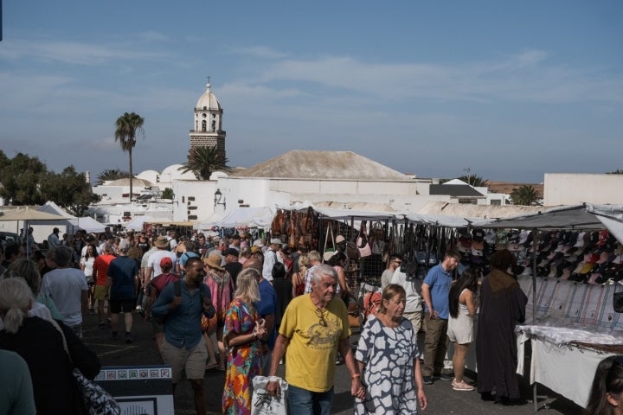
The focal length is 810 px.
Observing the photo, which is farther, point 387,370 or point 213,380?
point 213,380

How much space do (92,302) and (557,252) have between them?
35.8 ft

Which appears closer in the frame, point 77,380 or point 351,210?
point 77,380

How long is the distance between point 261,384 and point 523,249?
7.48 m

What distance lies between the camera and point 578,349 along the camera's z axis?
8.02 meters

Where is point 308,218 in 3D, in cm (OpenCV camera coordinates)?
(-7, 24, 1817)

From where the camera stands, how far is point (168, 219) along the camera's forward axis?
2630 inches

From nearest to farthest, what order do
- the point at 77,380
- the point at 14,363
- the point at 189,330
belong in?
the point at 14,363 → the point at 77,380 → the point at 189,330

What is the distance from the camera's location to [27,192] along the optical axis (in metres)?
73.6

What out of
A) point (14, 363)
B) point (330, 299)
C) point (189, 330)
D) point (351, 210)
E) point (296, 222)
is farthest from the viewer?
point (296, 222)

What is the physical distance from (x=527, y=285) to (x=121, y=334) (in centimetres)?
702

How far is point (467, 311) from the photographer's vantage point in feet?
31.9

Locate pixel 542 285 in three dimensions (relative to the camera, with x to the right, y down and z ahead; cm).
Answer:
(315, 107, 1113)

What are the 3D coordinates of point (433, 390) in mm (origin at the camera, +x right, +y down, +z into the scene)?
(1462, 2200, 9797)

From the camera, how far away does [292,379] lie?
609 centimetres

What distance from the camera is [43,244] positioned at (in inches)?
1034

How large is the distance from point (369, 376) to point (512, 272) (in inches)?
203

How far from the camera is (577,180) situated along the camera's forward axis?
99.5ft

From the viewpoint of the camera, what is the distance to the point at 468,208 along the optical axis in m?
16.6

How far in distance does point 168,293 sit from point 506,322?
3.81 m

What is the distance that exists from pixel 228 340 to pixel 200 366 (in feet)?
1.99

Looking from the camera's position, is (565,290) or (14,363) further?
(565,290)

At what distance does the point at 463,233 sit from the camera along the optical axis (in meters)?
13.5
